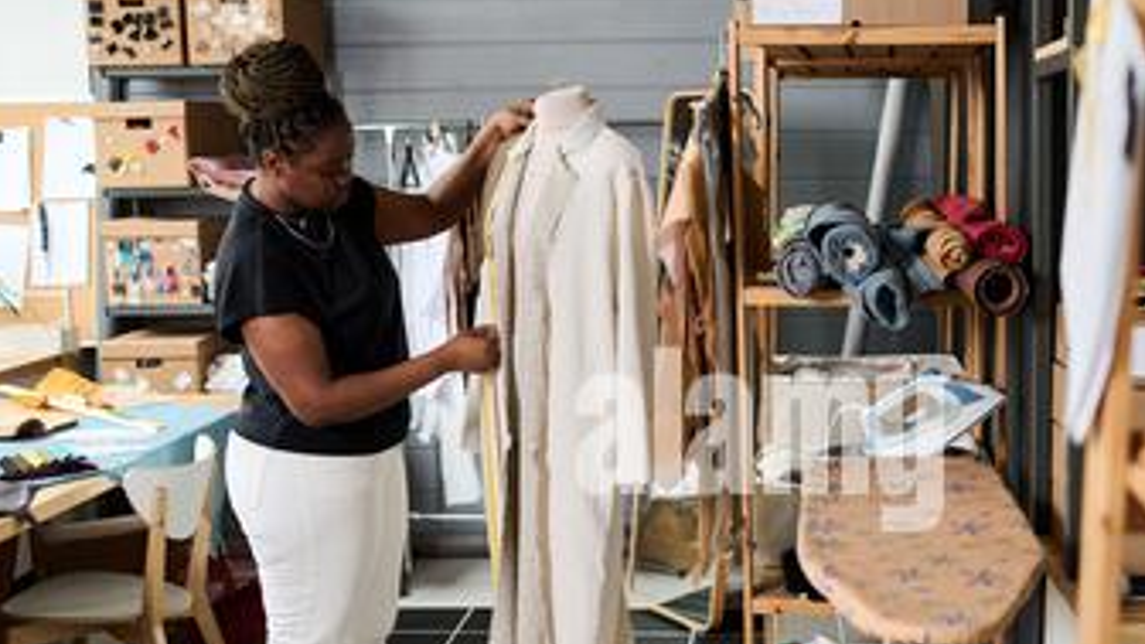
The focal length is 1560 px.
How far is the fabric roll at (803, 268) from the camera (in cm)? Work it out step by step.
Opposite edges: (799, 238), (799, 298)
Physical size ≈ 11.3 cm
Size in pixels = 298 − 238 = 60 px
Depth = focal length × physical size ÷ size in pixels = 1560 × 11.3 ÷ 60 = 293.8 cm
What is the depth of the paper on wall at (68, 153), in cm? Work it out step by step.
Opposite edges: (68, 116), (68, 199)
Physical size ≈ 29.4 cm
Size in pixels = 199 − 116 = 83 px
Depth = focal length × physical size ÷ size in pixels = 1560 × 29.4 ÷ 83 = 552.6 cm
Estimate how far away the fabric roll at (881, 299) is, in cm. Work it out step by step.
Opposite edges: (894, 266), (894, 332)
Physical size ≈ 12.1 cm
Size in pixels = 332 − 266 = 66 px
Depth = focal length × physical size ÷ size in pixels = 1560 × 12.1 ÷ 66 = 286.0 cm
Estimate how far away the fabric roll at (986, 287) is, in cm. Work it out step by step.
Opposite edges: (953, 286), (1029, 286)
Physical size ≈ 14.1 cm
Size in pixels = 1029 − 953 = 76 px
Depth = focal length × physical size ÷ size in pixels = 1560 × 14.1 ÷ 76 = 289.4 cm
